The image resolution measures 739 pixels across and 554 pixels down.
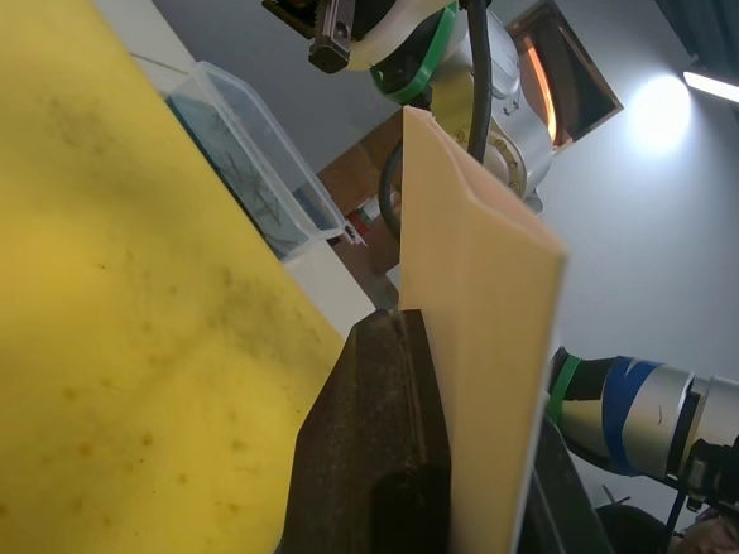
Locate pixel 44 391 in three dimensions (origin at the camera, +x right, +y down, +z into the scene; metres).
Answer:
(-0.121, 0.043, 0.182)

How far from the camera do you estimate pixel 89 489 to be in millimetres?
174

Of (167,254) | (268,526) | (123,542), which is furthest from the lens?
(167,254)

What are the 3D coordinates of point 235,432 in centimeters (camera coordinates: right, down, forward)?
(-7.2, 8.4, 26.4)

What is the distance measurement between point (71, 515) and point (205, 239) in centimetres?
22.5

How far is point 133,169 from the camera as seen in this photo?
0.329 meters

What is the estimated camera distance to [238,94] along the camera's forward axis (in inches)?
20.29

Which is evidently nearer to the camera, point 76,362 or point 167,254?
point 76,362

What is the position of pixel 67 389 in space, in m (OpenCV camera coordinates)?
(-0.119, 0.044, 0.191)

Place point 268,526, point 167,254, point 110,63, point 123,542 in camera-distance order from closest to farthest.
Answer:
point 123,542 < point 268,526 < point 167,254 < point 110,63

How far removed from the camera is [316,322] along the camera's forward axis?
441 mm

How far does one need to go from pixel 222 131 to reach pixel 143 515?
356mm

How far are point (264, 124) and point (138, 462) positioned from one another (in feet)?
1.415

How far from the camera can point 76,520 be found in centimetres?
16.3

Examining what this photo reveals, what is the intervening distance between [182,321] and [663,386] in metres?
0.295

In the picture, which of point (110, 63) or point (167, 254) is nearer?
point (167, 254)

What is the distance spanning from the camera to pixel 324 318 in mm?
465

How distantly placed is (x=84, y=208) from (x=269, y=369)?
14.7 centimetres

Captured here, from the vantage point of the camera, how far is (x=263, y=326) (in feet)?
1.173

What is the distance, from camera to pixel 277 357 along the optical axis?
0.350 meters

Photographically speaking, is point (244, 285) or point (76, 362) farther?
point (244, 285)

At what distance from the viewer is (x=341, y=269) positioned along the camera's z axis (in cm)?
65.4

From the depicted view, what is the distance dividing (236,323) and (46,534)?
18.4 cm
